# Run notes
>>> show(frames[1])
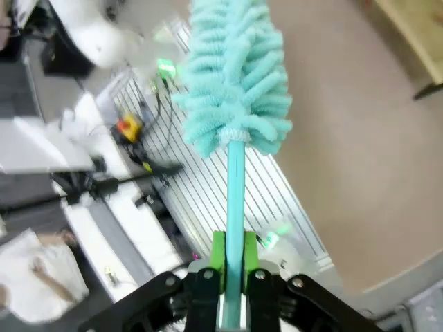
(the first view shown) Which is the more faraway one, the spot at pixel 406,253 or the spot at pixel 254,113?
the spot at pixel 406,253

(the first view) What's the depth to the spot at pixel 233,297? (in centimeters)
~12.0 centimeters

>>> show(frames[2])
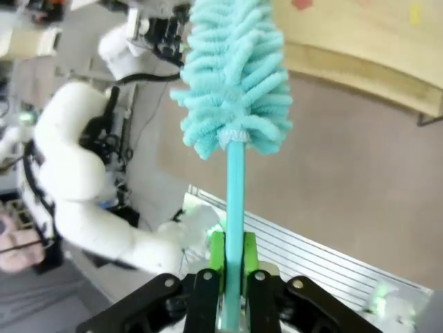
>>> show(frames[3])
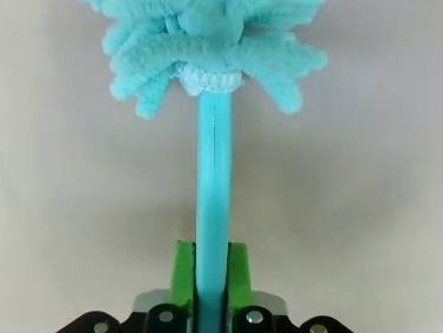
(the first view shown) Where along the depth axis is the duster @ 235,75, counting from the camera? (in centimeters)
~12.5 centimeters

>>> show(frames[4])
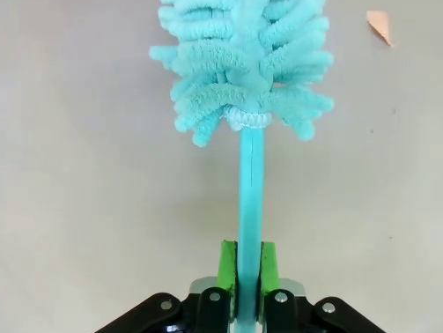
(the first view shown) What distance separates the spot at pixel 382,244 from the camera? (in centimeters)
~53.6 centimeters

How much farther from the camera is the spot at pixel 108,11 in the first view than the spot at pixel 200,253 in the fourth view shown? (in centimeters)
156.4 centimeters

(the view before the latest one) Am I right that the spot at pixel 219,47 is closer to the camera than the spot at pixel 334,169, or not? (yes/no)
yes

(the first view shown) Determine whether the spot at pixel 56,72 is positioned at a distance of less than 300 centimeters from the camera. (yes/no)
yes

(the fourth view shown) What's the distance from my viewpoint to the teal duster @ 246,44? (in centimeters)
~10.5 centimeters

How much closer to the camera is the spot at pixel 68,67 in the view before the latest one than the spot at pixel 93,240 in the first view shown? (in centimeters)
89.0 centimeters

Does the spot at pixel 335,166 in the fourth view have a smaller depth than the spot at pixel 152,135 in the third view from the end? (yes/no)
yes

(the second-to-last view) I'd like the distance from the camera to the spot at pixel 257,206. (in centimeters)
~21.3 centimeters

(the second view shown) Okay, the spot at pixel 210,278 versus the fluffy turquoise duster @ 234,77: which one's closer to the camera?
the spot at pixel 210,278

